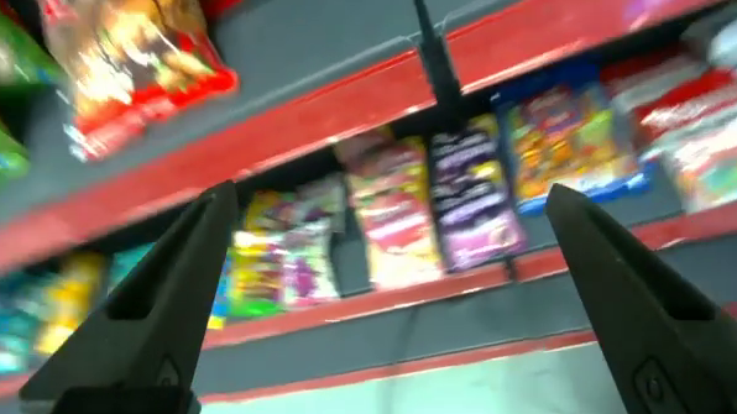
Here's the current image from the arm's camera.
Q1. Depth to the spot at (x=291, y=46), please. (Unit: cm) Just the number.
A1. 31.9

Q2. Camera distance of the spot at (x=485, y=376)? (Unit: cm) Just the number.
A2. 95.0

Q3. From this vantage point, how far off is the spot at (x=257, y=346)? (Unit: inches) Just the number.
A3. 44.4

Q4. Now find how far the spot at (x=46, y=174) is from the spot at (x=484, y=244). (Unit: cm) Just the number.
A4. 53.5

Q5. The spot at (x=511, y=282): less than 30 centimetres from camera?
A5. no

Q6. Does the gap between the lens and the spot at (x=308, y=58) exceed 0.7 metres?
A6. no

